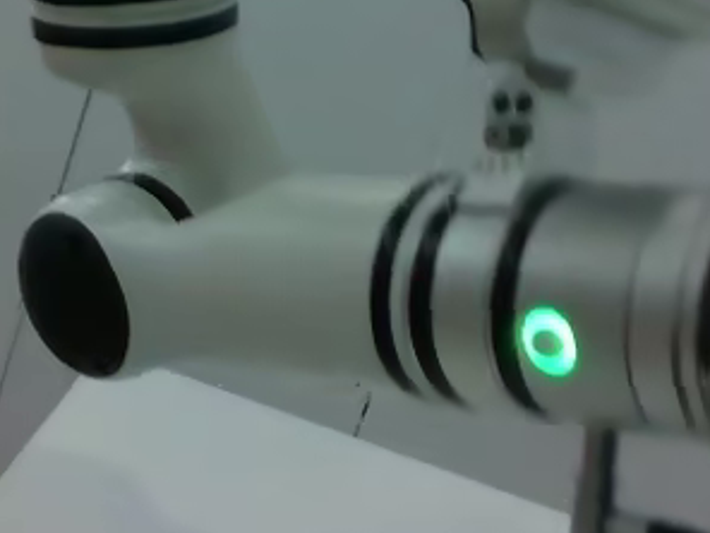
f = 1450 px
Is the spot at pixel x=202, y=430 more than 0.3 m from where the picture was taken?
yes
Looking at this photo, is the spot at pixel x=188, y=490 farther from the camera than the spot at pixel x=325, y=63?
no
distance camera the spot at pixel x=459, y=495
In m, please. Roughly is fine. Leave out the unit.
0.7
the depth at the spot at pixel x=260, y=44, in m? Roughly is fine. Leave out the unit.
1.3
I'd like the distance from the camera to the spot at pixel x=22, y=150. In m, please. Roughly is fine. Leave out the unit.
1.4
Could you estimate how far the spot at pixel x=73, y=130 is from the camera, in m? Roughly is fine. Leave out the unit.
1.4
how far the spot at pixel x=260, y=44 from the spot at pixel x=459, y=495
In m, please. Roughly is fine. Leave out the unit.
0.7
